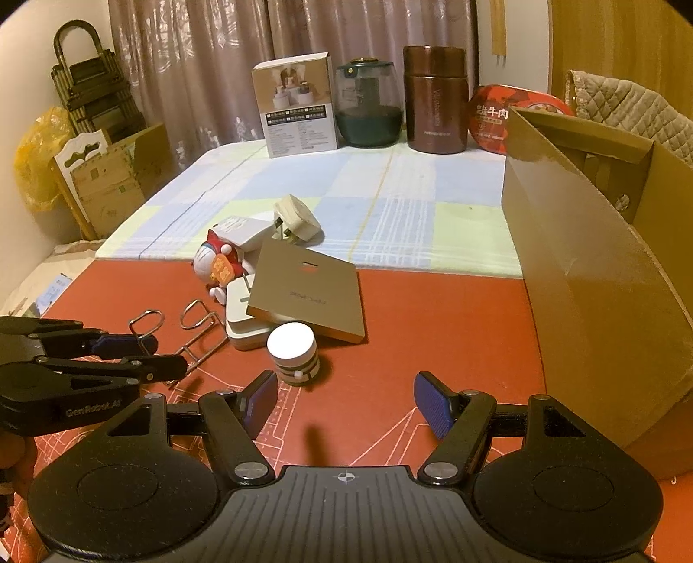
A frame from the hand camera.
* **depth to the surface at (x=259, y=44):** 43.8 inches
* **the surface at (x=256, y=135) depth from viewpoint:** 57.3 inches
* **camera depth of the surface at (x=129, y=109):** 53.0 inches
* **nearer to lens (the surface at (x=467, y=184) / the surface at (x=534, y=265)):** the surface at (x=534, y=265)
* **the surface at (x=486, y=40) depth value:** 31.7 inches
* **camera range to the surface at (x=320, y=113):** 19.9 inches
